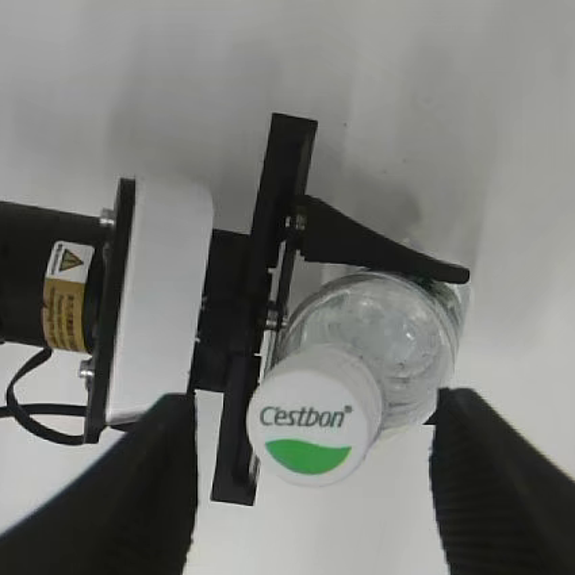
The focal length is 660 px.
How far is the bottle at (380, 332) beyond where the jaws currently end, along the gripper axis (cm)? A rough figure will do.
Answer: 10 cm.
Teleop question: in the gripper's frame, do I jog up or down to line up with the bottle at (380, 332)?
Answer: Down.
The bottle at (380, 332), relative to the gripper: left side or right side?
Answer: Right.
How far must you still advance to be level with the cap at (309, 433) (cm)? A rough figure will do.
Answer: 4 cm.
